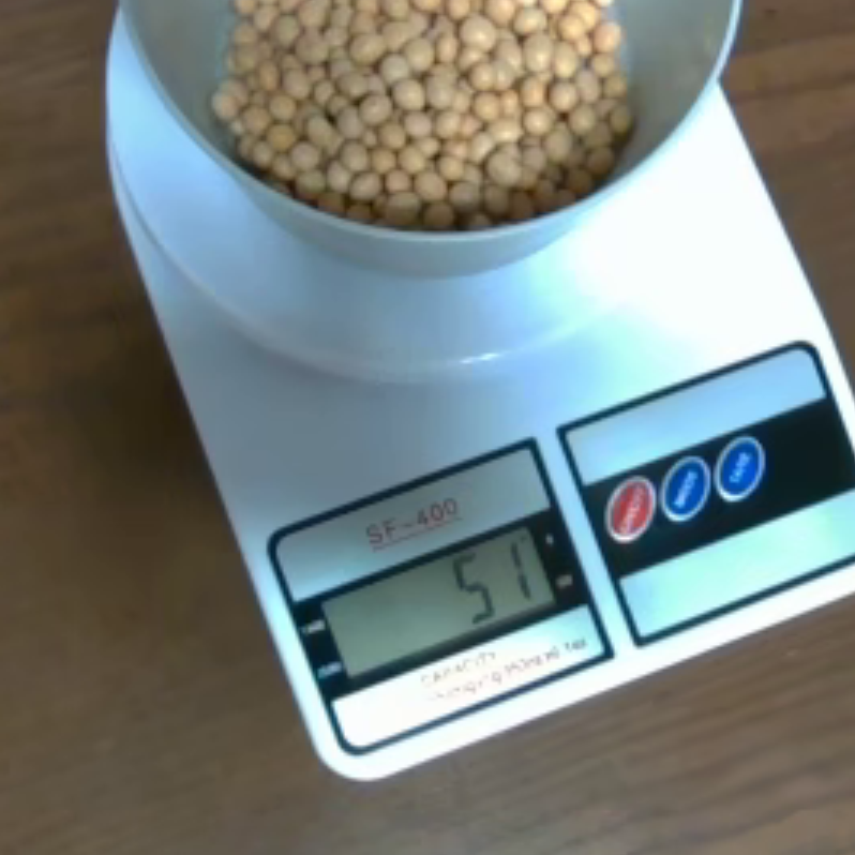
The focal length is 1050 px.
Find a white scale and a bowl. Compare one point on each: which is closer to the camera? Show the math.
White scale: pixel (544, 467), depth ~ 25.3 cm
Bowl: pixel (396, 255), depth ~ 20.1 cm
Comparison: 20.1 < 25.3
Answer: bowl
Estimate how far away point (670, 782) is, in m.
0.264
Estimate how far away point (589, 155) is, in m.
0.225
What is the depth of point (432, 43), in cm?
22.7
